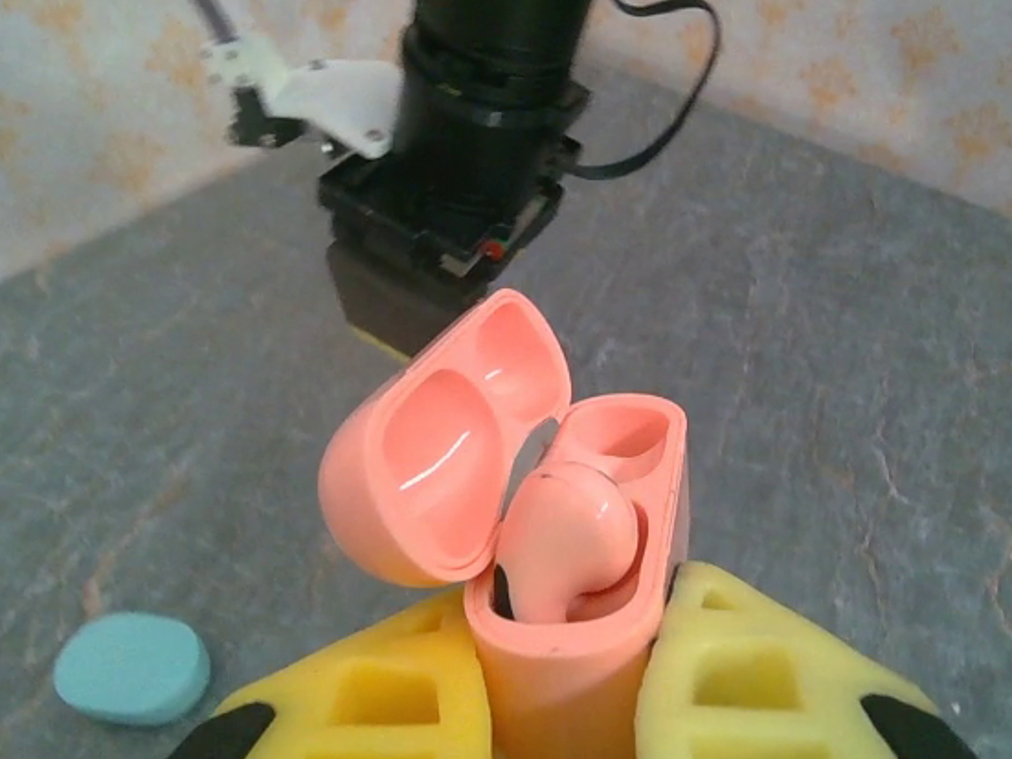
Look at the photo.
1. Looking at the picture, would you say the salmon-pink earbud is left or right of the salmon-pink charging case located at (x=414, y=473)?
Right.
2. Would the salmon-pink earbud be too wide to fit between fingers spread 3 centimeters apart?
No.
